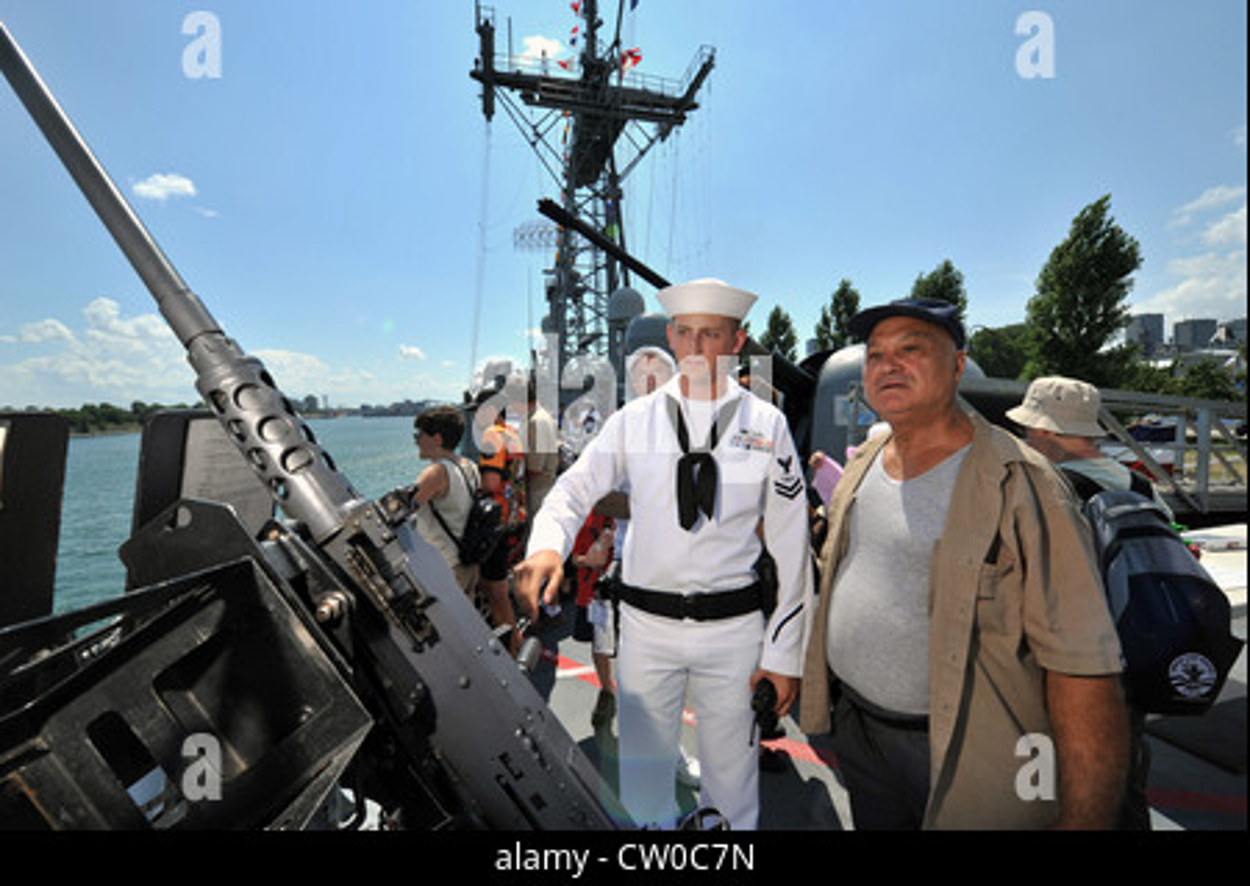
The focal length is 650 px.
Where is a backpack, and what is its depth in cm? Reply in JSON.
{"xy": [476, 526], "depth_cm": 264.2}
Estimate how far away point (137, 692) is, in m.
0.94
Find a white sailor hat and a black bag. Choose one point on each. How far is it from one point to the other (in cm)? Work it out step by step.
White sailor hat: at (706, 298), depth ≈ 164.7 cm
Black bag: at (1162, 606), depth ≈ 128.8 cm
Gap in the image plane ≈ 109.8 cm
Depth gap = 164.7 − 128.8 = 35.9 cm
Straight-line distance = √(gap in the image plane² + depth gap²) = √(109.8² + 35.9²) = 115.5 cm
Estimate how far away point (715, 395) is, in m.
1.68
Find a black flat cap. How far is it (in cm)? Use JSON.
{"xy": [915, 312], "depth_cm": 127.9}
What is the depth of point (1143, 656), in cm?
130.2
